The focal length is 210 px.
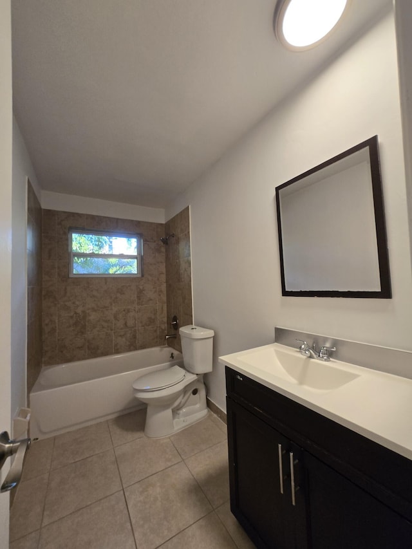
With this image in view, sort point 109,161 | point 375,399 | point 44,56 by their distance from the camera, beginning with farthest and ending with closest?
point 109,161
point 44,56
point 375,399

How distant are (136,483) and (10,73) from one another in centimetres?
204

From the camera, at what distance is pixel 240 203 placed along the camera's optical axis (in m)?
1.73

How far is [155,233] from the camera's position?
3.17 meters

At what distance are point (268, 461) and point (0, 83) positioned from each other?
147 cm

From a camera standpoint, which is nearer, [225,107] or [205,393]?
[225,107]

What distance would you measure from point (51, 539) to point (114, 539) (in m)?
0.33

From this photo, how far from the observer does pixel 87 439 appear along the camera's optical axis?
1809 millimetres

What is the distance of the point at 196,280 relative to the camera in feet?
7.89

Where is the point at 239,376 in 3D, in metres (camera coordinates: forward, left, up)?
(1.06, -0.17, -0.51)

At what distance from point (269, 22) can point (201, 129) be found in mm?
731

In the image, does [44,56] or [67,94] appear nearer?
[44,56]

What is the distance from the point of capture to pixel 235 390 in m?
1.10

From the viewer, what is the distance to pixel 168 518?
1157mm

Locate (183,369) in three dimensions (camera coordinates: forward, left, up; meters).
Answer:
(2.07, 0.22, -0.93)

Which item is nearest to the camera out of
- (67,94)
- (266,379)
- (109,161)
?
(266,379)

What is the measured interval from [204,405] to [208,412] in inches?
3.3

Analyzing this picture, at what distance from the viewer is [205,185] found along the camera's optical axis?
2209 millimetres

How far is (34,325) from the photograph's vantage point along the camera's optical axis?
6.47 feet

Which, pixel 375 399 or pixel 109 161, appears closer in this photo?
pixel 375 399

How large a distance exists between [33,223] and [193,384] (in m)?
2.18

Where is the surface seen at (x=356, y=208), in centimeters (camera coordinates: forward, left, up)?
(103, -74, 32)

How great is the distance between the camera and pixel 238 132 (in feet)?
5.47
